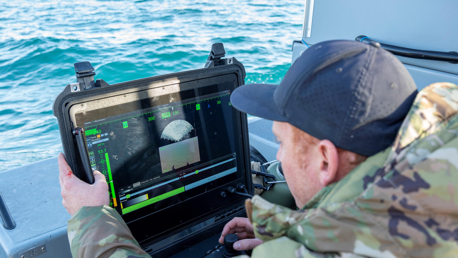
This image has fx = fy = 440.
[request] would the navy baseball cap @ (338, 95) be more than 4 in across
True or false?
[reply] true
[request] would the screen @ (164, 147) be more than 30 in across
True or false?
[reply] false
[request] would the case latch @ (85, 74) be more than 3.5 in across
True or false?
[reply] false
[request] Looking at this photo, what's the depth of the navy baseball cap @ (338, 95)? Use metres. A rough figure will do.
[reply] 0.68 m
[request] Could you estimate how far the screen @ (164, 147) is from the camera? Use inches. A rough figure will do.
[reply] 40 in
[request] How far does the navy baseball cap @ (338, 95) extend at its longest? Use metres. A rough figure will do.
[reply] 0.29 m
